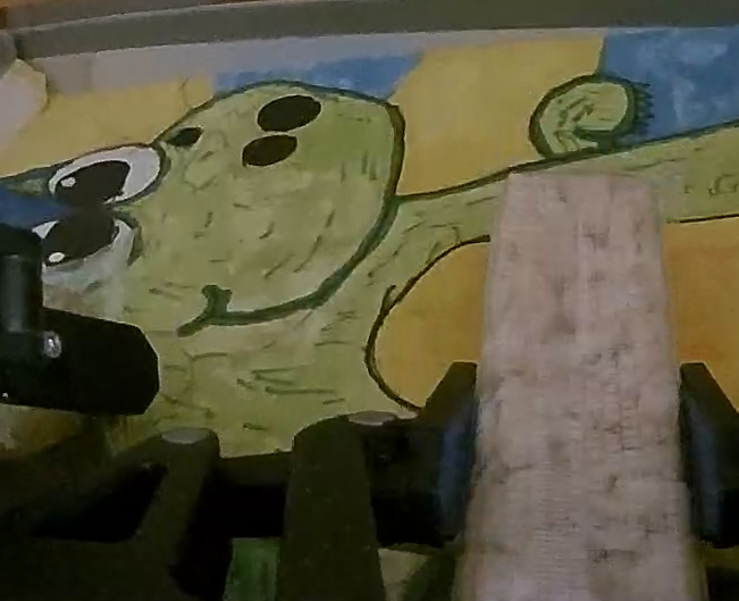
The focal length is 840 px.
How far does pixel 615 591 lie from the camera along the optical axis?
0.324 ft

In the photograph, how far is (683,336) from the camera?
0.186 m

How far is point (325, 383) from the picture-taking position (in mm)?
201

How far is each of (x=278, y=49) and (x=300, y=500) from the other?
0.269 meters

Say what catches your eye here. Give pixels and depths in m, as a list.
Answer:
- pale rice-cracker pack (578, 364): 0.130 m

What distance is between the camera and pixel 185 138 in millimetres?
312

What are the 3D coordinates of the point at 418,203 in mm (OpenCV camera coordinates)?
(14, -28, 249)

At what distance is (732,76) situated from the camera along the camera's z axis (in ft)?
0.836

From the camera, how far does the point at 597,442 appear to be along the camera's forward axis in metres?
0.118

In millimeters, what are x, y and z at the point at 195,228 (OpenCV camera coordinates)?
(-55, -21, 265)

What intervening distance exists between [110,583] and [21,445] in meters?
0.115

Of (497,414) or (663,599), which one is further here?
(497,414)

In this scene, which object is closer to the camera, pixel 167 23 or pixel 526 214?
pixel 526 214

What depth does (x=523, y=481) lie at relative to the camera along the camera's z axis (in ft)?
0.379

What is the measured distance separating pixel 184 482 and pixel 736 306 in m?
0.148

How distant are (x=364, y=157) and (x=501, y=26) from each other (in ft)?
0.238

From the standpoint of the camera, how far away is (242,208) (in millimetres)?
269

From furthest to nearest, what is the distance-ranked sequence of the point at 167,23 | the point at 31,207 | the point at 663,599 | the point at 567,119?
the point at 167,23 → the point at 31,207 → the point at 567,119 → the point at 663,599
